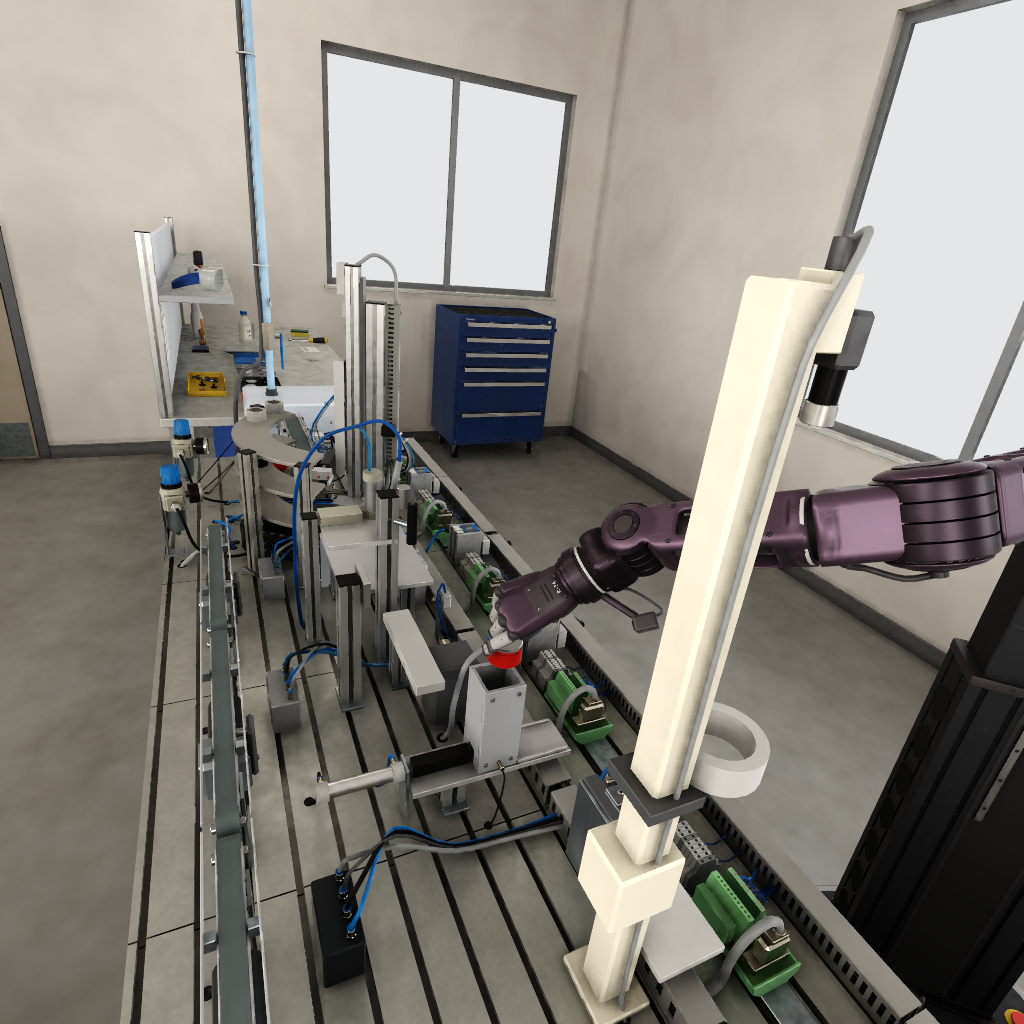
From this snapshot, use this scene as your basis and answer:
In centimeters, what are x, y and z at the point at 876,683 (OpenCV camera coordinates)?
(141.7, 66.7, 239.9)

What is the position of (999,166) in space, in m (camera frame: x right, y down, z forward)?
(1.770, -1.255, 2.242)

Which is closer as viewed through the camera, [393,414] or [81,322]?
[393,414]

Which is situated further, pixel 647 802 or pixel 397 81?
pixel 397 81

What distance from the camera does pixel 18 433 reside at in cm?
348.5

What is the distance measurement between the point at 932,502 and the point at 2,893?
1928 mm

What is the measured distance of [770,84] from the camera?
3006 mm

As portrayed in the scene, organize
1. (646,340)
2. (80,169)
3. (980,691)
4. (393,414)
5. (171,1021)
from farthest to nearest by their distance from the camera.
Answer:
1. (646,340)
2. (80,169)
3. (393,414)
4. (980,691)
5. (171,1021)

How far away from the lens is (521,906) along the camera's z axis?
26.77 inches

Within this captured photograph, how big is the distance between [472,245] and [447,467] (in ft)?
4.981

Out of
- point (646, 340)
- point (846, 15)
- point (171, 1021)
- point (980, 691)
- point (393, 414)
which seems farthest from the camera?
point (646, 340)

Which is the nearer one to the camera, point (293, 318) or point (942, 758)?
point (942, 758)

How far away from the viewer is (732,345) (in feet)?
1.202

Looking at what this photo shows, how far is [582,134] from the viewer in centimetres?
410.2

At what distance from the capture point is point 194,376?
245.2 cm

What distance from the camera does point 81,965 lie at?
1.270 metres

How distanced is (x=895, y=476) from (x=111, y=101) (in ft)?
13.155

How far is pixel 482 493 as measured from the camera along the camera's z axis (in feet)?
12.304

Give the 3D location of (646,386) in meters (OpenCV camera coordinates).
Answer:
(0.891, -0.831, 4.088)

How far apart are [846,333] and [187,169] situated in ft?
12.922

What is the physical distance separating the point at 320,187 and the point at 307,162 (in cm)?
13.8

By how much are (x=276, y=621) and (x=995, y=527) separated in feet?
3.382

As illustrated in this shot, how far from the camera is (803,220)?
290.9cm
